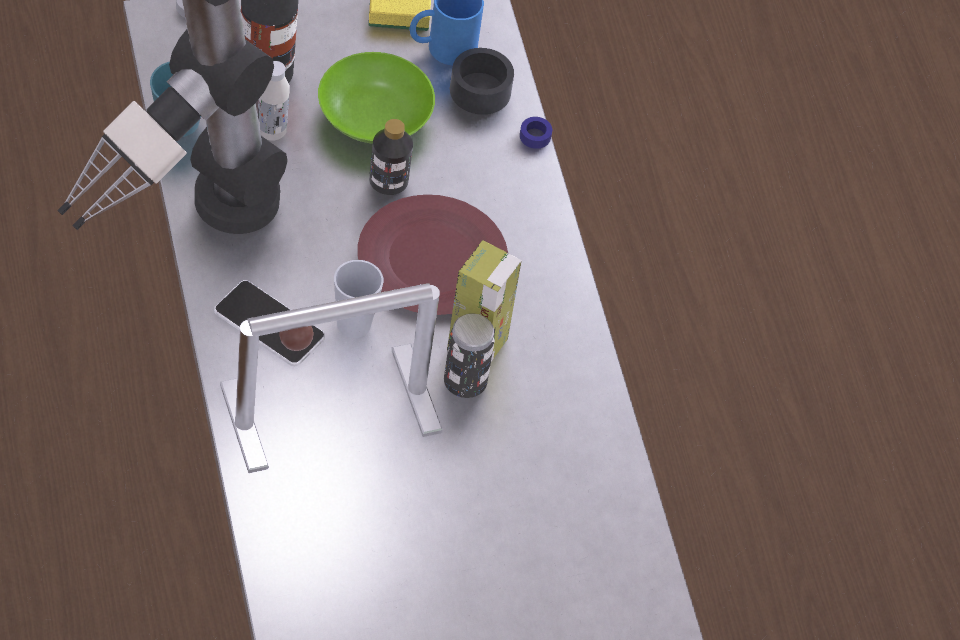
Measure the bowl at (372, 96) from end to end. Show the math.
Actual span ≈ 17.9 cm
Opposite edges: (321, 107), (431, 84)
Span in pixels = √((431 − 321)² + (107 − 84)²) = 112 px
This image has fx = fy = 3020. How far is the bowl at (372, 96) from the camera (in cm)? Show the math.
Distance from the camera = focal length × actual span / span in pixels = 3020 × 17.9 / 112 = 482.7 cm
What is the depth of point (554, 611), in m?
4.249
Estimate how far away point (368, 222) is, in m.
4.611
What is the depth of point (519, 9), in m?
6.132
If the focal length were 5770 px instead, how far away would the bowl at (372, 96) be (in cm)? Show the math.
Distance from the camera = focal length × actual span / span in pixels = 5770 × 17.9 / 112 = 922.2 cm
